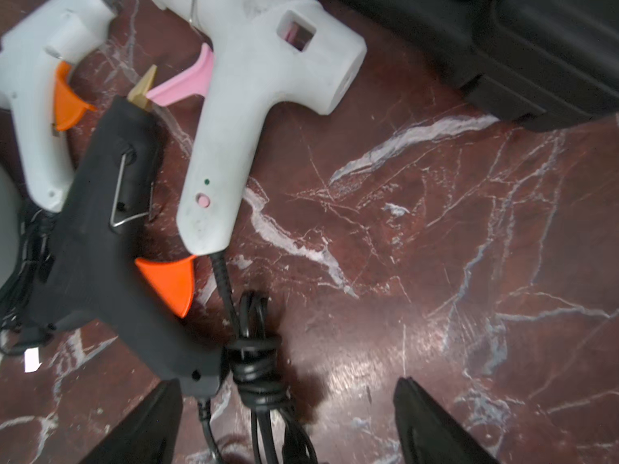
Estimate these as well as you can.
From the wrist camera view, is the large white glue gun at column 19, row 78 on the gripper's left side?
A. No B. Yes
B
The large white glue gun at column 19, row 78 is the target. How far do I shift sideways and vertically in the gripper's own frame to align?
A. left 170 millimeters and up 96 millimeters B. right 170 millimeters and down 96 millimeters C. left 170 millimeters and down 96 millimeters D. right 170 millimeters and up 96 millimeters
A
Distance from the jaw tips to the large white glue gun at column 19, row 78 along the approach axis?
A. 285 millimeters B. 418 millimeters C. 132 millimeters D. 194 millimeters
C
